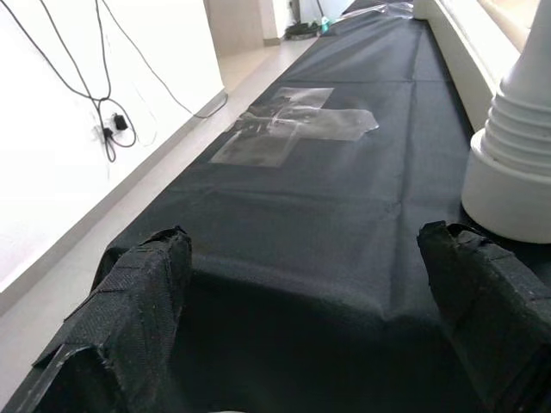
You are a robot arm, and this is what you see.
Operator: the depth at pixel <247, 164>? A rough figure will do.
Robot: Close to 10 inches.
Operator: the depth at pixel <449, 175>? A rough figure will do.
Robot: Close to 8 inches.
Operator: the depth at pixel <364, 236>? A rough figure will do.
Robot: Close to 7 inches.
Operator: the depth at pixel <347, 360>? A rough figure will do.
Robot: Close to 6 inches.
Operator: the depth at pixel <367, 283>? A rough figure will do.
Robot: Close to 6 inches.
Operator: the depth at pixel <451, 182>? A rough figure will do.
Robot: Close to 8 inches.
